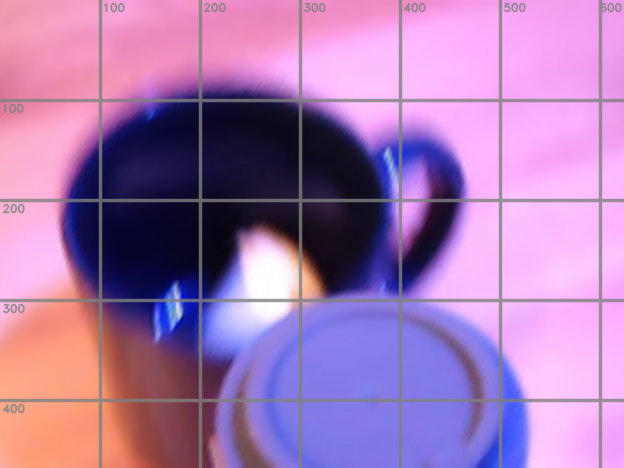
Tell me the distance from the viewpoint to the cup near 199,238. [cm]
~30cm.
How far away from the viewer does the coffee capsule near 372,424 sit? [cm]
~10cm.
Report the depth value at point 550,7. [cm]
~43cm.
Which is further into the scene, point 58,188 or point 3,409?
Point 58,188.
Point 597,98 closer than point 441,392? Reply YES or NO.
NO.
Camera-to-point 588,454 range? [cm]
~31cm.
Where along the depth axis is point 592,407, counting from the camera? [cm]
~32cm.
